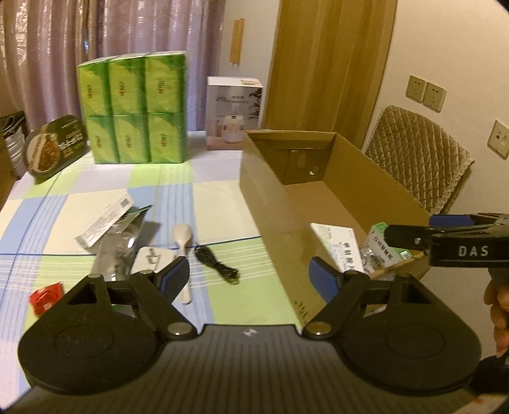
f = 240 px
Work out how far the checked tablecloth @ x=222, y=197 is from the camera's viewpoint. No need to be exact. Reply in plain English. The checked tablecloth @ x=222, y=197 has a depth from the camera of 47 centimeters.
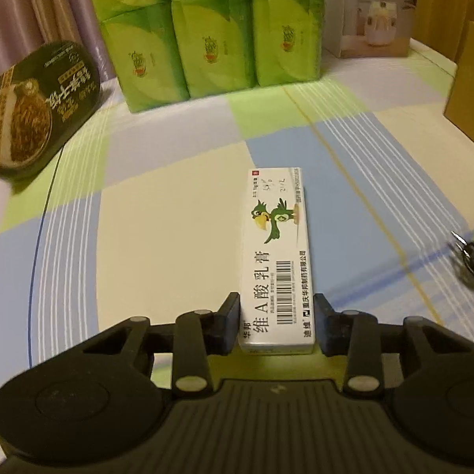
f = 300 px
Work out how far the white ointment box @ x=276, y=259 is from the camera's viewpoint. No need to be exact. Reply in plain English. The white ointment box @ x=276, y=259 has a depth from the camera of 16 centimeters.
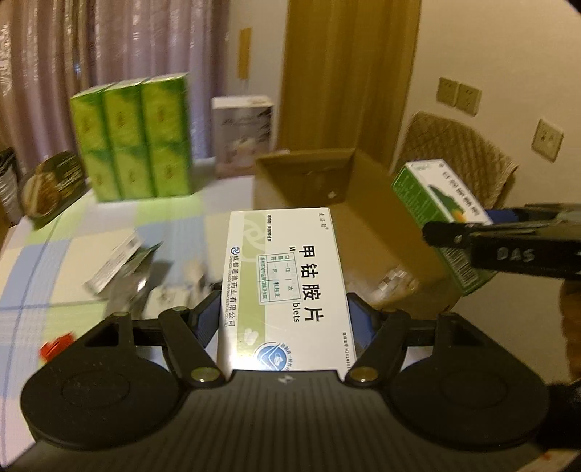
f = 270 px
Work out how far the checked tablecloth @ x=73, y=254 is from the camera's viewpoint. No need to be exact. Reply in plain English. The checked tablecloth @ x=73, y=254 has a depth from the camera of 39 centimeters.
